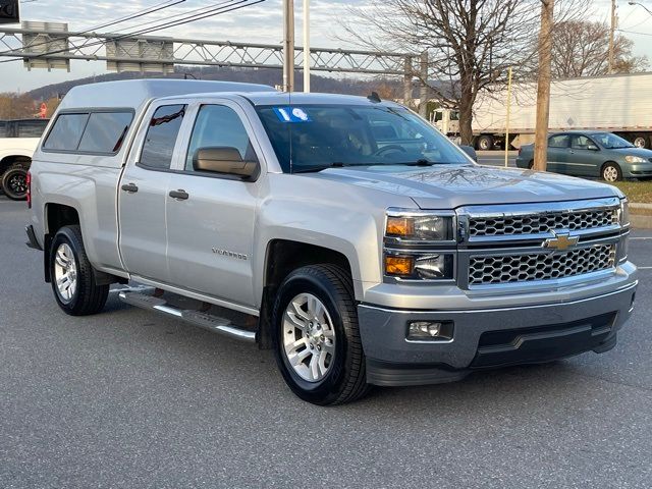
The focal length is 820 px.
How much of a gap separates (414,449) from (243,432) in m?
0.95

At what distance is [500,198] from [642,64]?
268 feet

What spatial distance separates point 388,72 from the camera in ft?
72.2

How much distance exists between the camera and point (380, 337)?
4426 millimetres

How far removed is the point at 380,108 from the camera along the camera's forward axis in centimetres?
640

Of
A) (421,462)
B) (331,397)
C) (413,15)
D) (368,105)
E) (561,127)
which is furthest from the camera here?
(561,127)

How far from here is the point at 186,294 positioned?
6.10 meters

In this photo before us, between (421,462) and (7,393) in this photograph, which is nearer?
(421,462)

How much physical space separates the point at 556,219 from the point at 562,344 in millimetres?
708

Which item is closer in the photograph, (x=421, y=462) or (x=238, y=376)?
(x=421, y=462)

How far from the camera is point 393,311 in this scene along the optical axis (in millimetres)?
4359

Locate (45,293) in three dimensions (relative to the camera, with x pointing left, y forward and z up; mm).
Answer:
(2950, 8656, -519)

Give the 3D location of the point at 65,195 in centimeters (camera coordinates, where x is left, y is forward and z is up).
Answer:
(234, 741, 44)

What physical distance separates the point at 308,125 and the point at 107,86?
2.66 m

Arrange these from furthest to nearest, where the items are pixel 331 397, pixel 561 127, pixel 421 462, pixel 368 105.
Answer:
pixel 561 127, pixel 368 105, pixel 331 397, pixel 421 462

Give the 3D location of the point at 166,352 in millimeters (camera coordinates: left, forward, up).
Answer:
(1211, 6254, -824)

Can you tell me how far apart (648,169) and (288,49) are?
1026cm

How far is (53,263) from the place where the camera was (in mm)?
7844

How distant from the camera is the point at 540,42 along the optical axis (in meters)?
16.7

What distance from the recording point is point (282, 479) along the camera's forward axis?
3.91 metres

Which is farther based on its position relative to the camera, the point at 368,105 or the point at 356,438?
the point at 368,105

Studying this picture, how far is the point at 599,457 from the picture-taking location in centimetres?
411

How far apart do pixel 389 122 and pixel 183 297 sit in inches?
93.4
